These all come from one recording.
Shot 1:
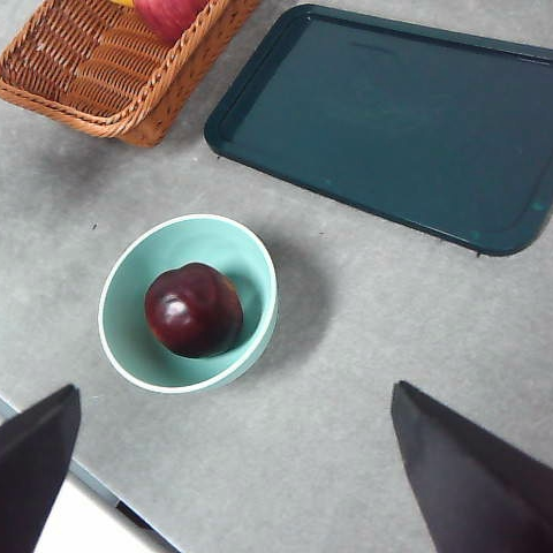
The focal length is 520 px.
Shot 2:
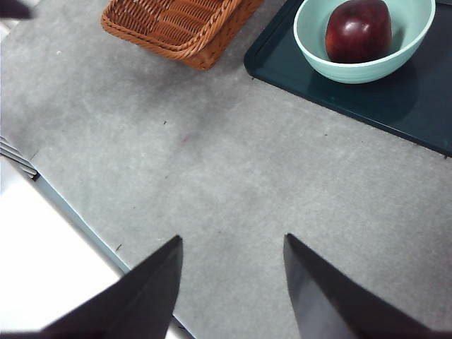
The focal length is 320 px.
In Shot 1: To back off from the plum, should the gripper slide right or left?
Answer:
right
